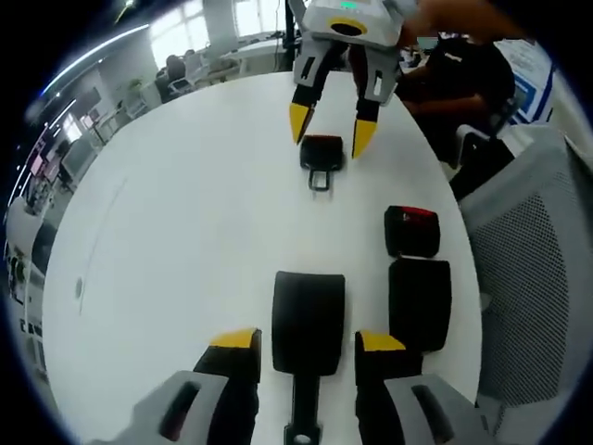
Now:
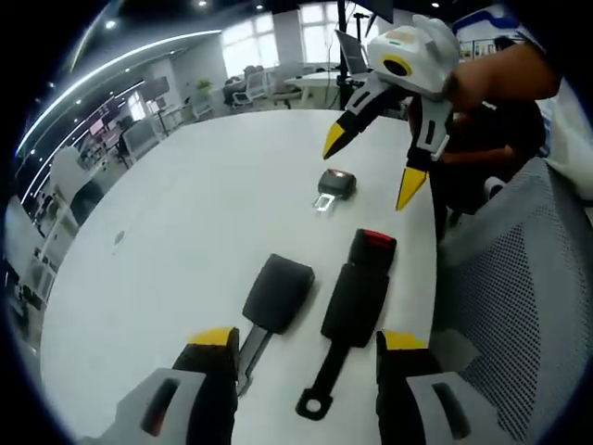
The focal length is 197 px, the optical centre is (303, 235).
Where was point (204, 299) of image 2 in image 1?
hidden
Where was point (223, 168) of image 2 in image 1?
[178, 154]
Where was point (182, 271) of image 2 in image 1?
[171, 324]
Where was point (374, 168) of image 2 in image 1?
hidden
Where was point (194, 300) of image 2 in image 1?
hidden
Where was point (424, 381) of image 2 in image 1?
on the gripper
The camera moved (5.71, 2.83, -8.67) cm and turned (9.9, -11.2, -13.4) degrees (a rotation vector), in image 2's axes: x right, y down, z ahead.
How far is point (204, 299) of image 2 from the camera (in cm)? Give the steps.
Match in image 1: hidden, so can't triangulate
Depth by eye ≈ 20.6 cm
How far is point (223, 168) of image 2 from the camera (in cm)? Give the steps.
Match in image 1: (178, 154)
Lens distortion: too large to triangulate
Depth by eye ≈ 38.0 cm
